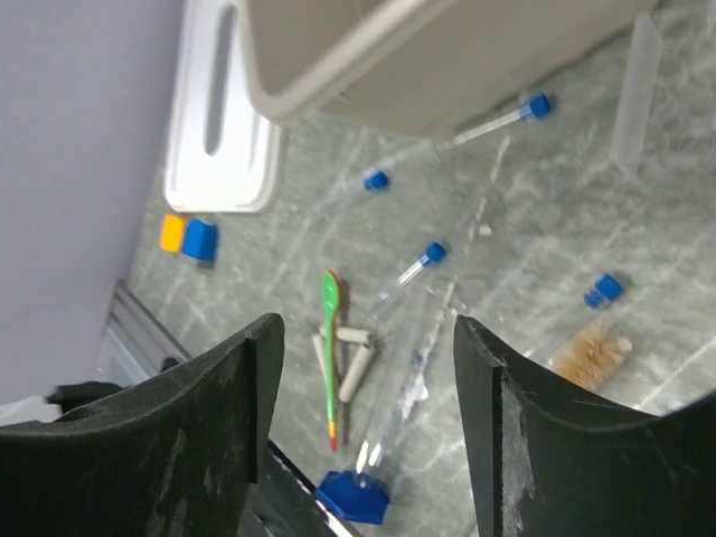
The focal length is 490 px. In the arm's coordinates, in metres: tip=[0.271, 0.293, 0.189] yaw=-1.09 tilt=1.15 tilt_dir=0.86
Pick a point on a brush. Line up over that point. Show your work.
Brush: at (590, 360)
Where the gripper would land: (574, 331)
Error right in the picture ≈ 0.009 m
Error up in the picture ≈ -0.016 m
Picture right, in the arm's axes = (cos(yaw), sin(yaw)) = (cos(-1.09), sin(-1.09)) = (0.462, -0.887)
Picture up, in the arm's axes = (-sin(yaw), cos(yaw)) = (0.887, 0.462)
Move = error right * picture right + error up * picture up = 0.009 * (0.462, -0.887) + (-0.016) * (0.887, 0.462) = (-0.010, -0.015) m
New position = tip + move = (0.271, 0.293) + (-0.010, -0.015) = (0.261, 0.278) m
Length of the move = sqrt((-0.010)^2 + (-0.015)^2) = 0.018 m
Lined up before moving (within 0.02 m)? 0.018 < 0.02, so yes
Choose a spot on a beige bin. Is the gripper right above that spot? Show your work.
Beige bin: at (406, 66)
Where the gripper would land: (574, 331)
Error right in the picture ≈ -0.035 m
Error up in the picture ≈ 0.129 m
Picture right, in the arm's axes = (cos(yaw), sin(yaw)) = (cos(-1.09), sin(-1.09)) = (0.462, -0.887)
Picture up, in the arm's axes = (-sin(yaw), cos(yaw)) = (0.887, 0.462)
Move = error right * picture right + error up * picture up = -0.035 * (0.462, -0.887) + 0.129 * (0.887, 0.462) = (0.098, 0.091) m
New position = tip + move = (0.271, 0.293) + (0.098, 0.091) = (0.369, 0.384) m
Length of the move = sqrt(0.098^2 + 0.091^2) = 0.134 m
Lined up (within 0.02 m)? 0.134 >= 0.02, so no
